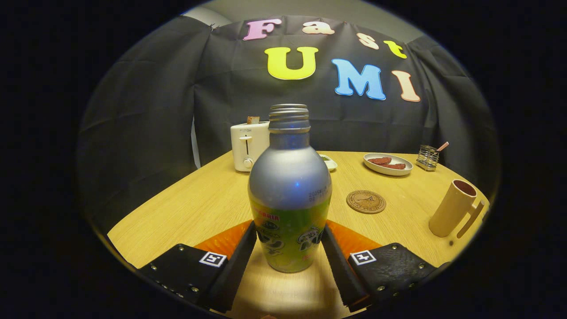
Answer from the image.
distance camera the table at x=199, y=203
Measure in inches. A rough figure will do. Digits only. 11
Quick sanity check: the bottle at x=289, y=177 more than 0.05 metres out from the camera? Yes.
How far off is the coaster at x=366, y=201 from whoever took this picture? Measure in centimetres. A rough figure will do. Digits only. 25
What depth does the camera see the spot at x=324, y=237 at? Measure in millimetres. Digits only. 118
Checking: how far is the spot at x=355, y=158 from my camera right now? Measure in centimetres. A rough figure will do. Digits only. 52
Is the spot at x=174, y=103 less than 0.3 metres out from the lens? No.
